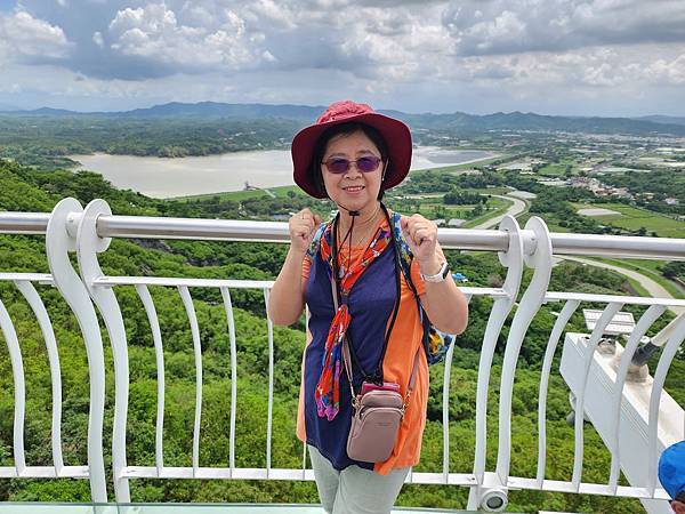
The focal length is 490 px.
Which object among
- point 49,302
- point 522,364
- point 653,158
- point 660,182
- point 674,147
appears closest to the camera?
point 522,364

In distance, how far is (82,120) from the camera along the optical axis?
62656mm

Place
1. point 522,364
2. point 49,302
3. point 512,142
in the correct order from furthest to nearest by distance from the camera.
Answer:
point 512,142 > point 49,302 > point 522,364

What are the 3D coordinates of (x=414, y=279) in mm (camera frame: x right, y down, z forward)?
(169, 52, 1146)

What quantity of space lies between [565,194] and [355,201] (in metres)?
21.1

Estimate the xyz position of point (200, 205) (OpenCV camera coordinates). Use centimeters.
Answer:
(-741, -271, 2562)

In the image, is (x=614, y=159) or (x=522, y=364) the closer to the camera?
(x=522, y=364)

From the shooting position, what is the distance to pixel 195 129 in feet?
141

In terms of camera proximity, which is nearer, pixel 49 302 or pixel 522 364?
pixel 522 364

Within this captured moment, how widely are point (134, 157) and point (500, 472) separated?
131ft

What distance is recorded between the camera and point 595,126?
2197 inches

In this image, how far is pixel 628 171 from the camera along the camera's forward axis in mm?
26031

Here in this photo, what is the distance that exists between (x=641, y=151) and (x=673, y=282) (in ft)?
130

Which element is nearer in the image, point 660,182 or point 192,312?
point 192,312

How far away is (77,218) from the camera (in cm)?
158

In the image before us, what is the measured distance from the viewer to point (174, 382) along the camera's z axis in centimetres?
861

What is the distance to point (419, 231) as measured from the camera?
1.07 metres

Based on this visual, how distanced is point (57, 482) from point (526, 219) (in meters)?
2.61

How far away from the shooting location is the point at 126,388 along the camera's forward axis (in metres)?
1.86

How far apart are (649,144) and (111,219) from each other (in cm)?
4777

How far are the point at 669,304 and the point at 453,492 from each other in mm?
1570

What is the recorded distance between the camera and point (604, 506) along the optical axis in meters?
2.56

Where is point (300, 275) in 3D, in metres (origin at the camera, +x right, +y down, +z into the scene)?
(-0.10, 0.05, 1.23)
